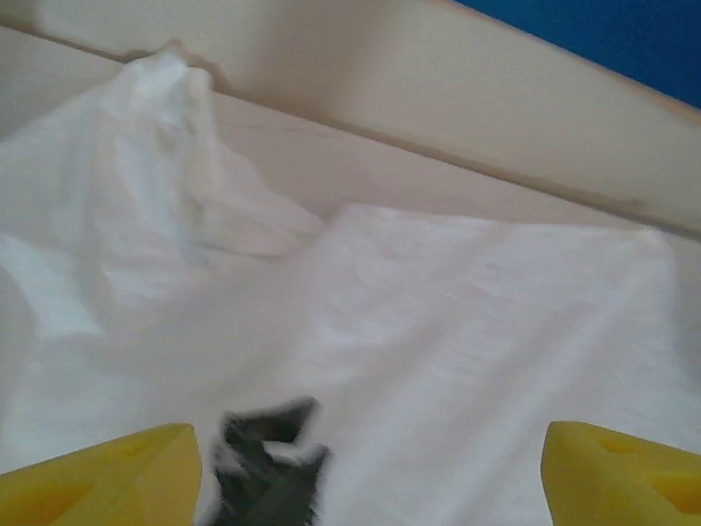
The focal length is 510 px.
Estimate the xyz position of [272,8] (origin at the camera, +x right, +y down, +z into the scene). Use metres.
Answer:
(-0.051, -0.165, 0.328)

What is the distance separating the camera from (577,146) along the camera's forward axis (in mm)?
461

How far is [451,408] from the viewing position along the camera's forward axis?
337mm

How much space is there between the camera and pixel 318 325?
12.75 inches

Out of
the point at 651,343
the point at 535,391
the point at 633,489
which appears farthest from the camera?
the point at 651,343

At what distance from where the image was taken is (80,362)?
0.257m

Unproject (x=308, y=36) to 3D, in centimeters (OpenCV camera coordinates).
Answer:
(-2.9, -15.6, 34.7)

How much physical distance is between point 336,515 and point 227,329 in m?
0.120

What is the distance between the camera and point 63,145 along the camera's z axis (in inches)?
12.03

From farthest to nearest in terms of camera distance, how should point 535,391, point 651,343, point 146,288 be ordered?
point 651,343
point 535,391
point 146,288

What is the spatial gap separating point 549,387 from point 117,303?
12.06 inches

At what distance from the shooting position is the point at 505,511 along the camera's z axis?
31.9 centimetres

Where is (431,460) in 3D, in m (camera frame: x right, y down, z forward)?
(0.050, 0.123, 0.313)

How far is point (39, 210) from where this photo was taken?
11.11 inches

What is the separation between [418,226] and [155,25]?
0.233 meters

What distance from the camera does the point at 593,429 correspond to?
84 mm

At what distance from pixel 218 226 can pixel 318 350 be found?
0.101 m

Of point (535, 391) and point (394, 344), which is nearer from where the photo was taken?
point (394, 344)

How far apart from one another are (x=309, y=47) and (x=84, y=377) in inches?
9.98

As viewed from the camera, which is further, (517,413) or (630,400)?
(630,400)

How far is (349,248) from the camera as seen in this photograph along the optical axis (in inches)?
14.28

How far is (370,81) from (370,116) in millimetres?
37

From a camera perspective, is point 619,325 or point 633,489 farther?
point 619,325
